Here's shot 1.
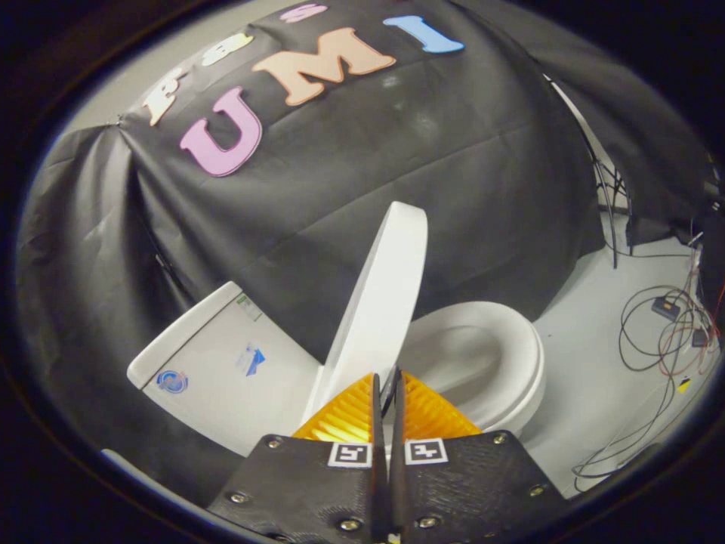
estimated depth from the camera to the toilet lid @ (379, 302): 145 mm
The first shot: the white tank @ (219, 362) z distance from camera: 335 mm
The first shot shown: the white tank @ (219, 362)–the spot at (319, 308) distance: 463 mm
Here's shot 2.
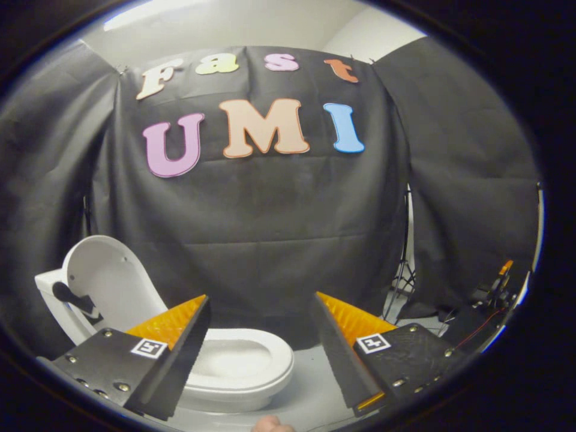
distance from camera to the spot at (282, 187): 782 mm
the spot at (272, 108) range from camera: 756 mm
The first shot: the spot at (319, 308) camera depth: 786 mm
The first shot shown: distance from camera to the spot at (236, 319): 435 mm
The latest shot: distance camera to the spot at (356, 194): 813 mm
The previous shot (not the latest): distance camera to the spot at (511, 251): 633 mm
